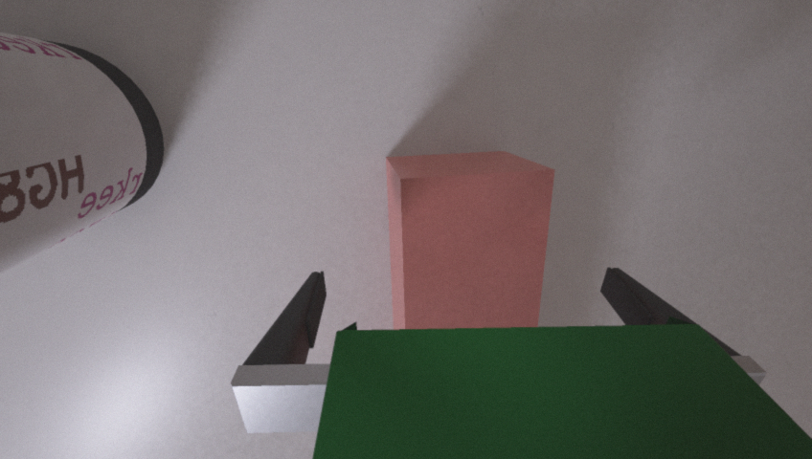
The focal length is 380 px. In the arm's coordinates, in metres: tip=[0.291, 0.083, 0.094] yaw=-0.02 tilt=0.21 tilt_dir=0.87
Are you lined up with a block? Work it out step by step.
Block: pixel (467, 239)
Spot straight below the gripper: (458, 270)
Error right in the picture: about 0.003 m
Error up in the picture: about 0.012 m
Picture right, in the arm's axes = (cos(yaw), sin(yaw)) = (cos(-0.02), sin(-0.02)) = (1.000, -0.020)
Picture up, in the arm's axes = (-sin(yaw), cos(yaw)) = (0.020, 1.000)
Move = error right * picture right + error up * picture up = 0.003 * (1.000, -0.020) + 0.012 * (0.020, 1.000) = (0.003, 0.012) m
Target = tip + move = (0.291, 0.083) + (0.003, 0.012) = (0.294, 0.095) m
Distance to move = sqrt(0.003^2 + 0.012^2) = 0.012 m
Lined up (within 0.02 m)? 0.012 < 0.02, so yes
